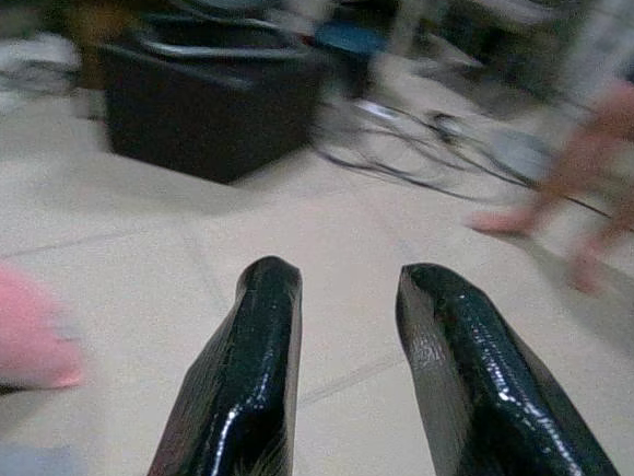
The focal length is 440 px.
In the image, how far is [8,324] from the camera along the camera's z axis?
2.003 ft

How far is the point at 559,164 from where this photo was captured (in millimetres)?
1094

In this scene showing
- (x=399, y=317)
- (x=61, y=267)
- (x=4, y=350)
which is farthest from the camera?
(x=61, y=267)

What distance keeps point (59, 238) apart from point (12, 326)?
35.8 centimetres

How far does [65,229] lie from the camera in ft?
3.114

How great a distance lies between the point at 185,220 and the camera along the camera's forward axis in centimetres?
102.9

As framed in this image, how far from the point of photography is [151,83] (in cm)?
97.6

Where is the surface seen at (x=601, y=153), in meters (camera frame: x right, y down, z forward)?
(0.655, -0.193, 1.014)

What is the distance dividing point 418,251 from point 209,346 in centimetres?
109.3

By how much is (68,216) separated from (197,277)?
32.4 cm

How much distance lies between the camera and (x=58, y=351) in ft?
2.339

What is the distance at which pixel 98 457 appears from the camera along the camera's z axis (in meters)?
0.696

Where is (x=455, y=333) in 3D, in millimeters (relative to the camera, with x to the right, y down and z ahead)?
(22, 15, 69)

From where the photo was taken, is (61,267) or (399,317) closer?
(399,317)

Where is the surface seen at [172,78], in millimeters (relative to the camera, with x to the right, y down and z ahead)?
(-314, -345, 957)

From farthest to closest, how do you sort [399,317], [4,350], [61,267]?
[61,267]
[4,350]
[399,317]

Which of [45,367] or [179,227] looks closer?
[45,367]

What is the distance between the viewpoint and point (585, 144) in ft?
3.374

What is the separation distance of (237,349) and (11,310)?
0.710m

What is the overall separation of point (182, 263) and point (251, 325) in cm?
93.1

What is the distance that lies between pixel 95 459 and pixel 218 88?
0.734 meters

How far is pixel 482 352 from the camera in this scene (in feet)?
0.209
